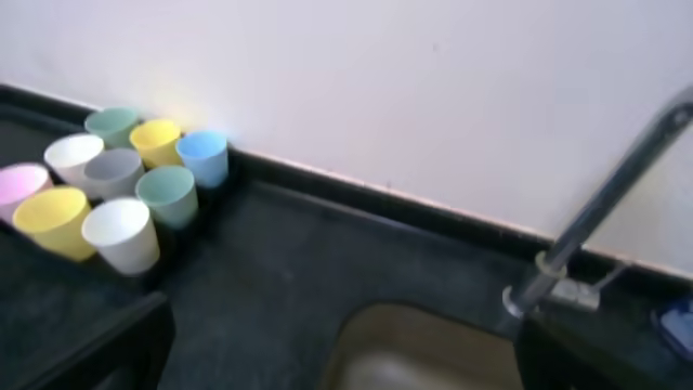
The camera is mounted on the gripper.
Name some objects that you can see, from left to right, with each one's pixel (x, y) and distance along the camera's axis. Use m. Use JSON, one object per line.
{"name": "black tray", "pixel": [25, 135], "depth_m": 0.715}
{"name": "yellow cup", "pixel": [53, 218], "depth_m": 0.477}
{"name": "white cup", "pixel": [68, 156], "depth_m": 0.554}
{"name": "gray cup", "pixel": [114, 173], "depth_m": 0.533}
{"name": "green cup", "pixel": [114, 125], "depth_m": 0.614}
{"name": "white cup", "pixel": [122, 231], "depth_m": 0.456}
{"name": "yellow cup", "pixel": [155, 141], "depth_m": 0.597}
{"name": "green cup", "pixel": [169, 192], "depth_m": 0.524}
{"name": "blue cup", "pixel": [204, 153], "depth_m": 0.595}
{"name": "sink", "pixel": [382, 347], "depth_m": 0.452}
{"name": "metal faucet", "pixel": [667, 126], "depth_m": 0.291}

